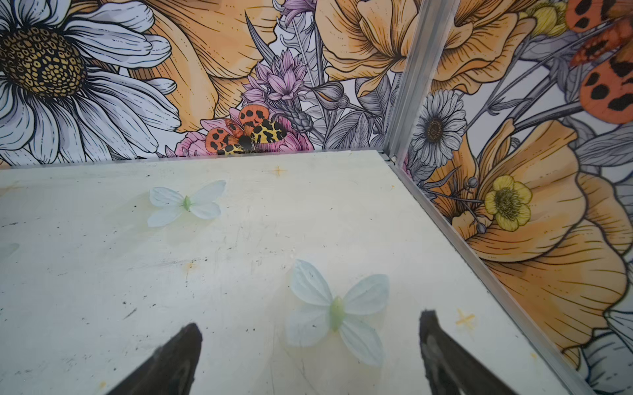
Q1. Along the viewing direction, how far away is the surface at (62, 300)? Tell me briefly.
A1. Depth: 20.6 cm.

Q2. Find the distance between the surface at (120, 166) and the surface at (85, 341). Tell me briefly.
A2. Approximately 27.6 cm.

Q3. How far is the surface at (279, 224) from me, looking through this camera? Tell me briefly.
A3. It's roughly 28.9 cm from the lens.

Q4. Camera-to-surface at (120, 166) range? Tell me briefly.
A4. Around 36.3 cm.

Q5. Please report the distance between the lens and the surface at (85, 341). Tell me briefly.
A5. Roughly 18.3 cm.

